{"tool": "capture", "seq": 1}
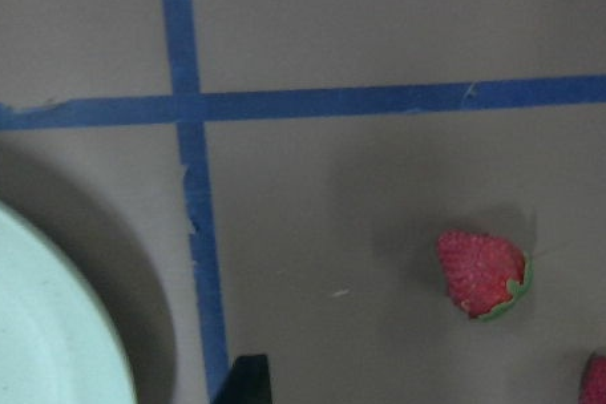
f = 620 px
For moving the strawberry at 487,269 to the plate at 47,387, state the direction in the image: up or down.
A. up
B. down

B.

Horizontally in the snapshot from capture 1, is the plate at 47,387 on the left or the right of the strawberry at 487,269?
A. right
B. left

B.

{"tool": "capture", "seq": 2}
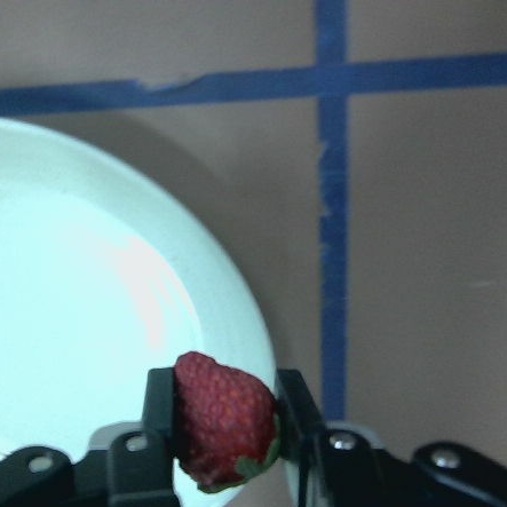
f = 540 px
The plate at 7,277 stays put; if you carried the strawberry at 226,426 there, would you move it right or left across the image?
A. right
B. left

B.

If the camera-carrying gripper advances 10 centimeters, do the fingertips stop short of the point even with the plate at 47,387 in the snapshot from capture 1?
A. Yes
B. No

B.

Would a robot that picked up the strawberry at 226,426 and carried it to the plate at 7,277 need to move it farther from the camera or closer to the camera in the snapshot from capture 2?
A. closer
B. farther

B.

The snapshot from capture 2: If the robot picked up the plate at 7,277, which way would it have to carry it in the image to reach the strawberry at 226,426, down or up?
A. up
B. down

B.

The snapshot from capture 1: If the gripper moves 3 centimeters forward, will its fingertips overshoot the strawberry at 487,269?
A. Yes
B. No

B.

